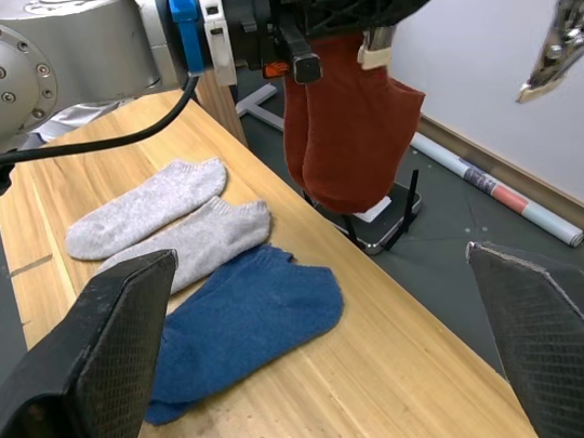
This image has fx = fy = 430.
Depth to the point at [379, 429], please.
29.8 cm.
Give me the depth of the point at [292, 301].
36.7 cm.
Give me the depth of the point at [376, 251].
113.3 cm.
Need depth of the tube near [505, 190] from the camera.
121.1 cm.
